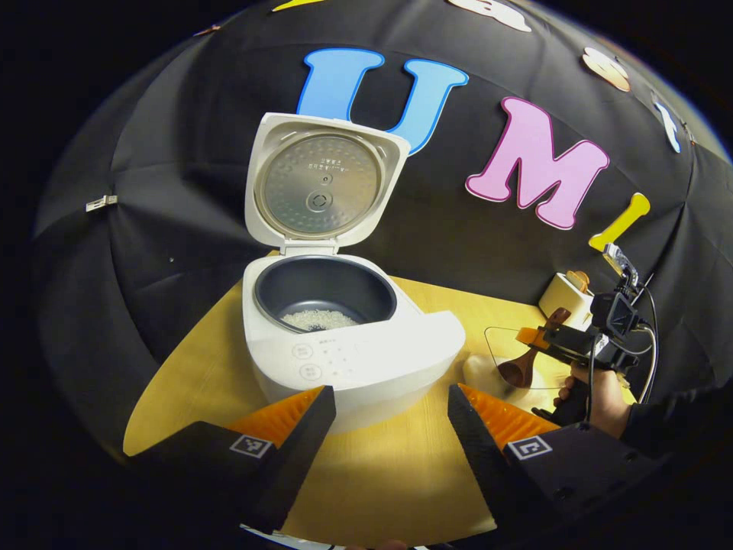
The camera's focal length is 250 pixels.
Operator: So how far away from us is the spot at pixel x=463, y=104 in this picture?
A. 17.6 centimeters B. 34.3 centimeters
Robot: B
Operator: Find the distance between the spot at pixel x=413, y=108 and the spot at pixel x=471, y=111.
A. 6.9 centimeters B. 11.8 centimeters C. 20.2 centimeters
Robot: B
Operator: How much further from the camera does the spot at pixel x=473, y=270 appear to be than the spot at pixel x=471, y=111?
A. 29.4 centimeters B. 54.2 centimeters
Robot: A
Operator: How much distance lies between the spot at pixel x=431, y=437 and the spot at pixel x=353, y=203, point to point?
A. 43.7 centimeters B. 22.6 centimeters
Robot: A
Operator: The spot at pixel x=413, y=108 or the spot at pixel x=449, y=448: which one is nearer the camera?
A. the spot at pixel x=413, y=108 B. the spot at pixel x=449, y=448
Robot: B
